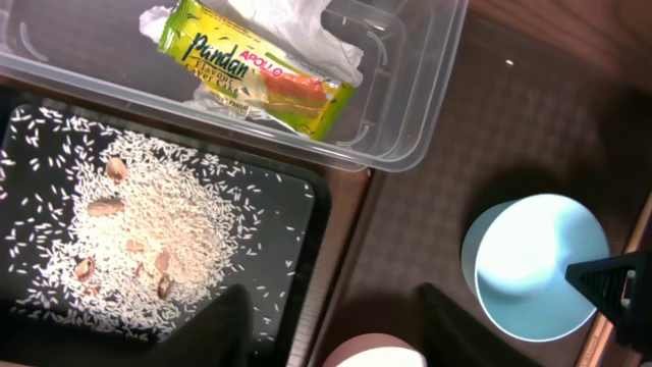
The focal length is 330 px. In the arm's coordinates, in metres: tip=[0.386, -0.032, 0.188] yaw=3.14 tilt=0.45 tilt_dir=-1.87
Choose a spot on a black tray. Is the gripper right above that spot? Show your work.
Black tray: at (302, 214)
Going straight down, the gripper lands at: (295, 217)
Gap right in the picture ≈ 0.006 m
Gap up in the picture ≈ 0.002 m
Picture right, in the arm's axes = (cos(yaw), sin(yaw)) = (cos(3.14), sin(3.14)) = (-1.000, 0.002)
Picture up, in the arm's axes = (-sin(yaw), cos(yaw)) = (-0.002, -1.000)
Move = gap right × picture right + gap up × picture up = 0.006 × (-1.000, 0.002) + 0.002 × (-0.002, -1.000) = (-0.006, -0.002) m
Goal = tip + move = (0.386, -0.032) + (-0.006, -0.002) = (0.380, -0.034) m
Length of the move = √((-0.006)² + (-0.002)²) = 0.006 m
Lined up (within 0.02 m)? 0.006 < 0.02, so yes
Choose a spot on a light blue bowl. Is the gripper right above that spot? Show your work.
Light blue bowl: at (537, 233)
Going straight down, the gripper lands at: (295, 217)
Gap right in the picture ≈ 0.227 m
Gap up in the picture ≈ -0.017 m
Picture right, in the arm's axes = (cos(yaw), sin(yaw)) = (cos(3.14), sin(3.14)) = (-1.000, 0.002)
Picture up, in the arm's axes = (-sin(yaw), cos(yaw)) = (-0.002, -1.000)
Move = gap right × picture right + gap up × picture up = 0.227 × (-1.000, 0.002) + (-0.017) × (-0.002, -1.000) = (-0.227, 0.017) m
Goal = tip + move = (0.386, -0.032) + (-0.227, 0.017) = (0.159, -0.015) m
Length of the move = √((-0.227)² + 0.017²) = 0.228 m
Lined up (within 0.02 m)? 0.228 ≥ 0.02, so no
